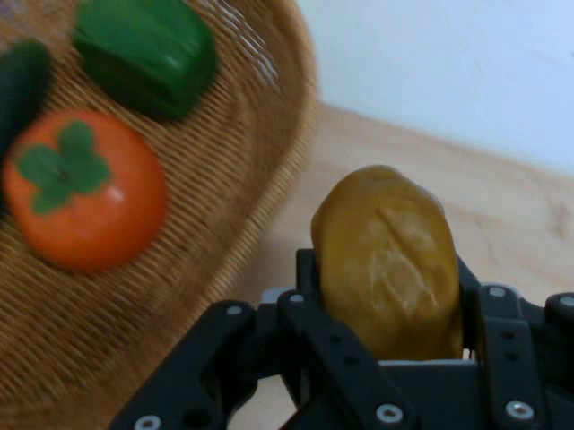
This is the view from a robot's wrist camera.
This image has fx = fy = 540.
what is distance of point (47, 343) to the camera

About 31.2 cm.

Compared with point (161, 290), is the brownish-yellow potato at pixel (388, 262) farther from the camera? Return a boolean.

False

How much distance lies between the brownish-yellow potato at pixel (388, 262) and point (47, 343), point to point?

About 23.7 cm.

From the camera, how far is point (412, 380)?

About 11.4 cm.

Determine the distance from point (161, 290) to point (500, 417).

About 25.5 cm.

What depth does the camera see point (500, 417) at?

About 9.2 cm.

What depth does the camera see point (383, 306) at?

About 14.9 cm.

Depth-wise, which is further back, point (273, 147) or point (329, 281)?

Point (273, 147).

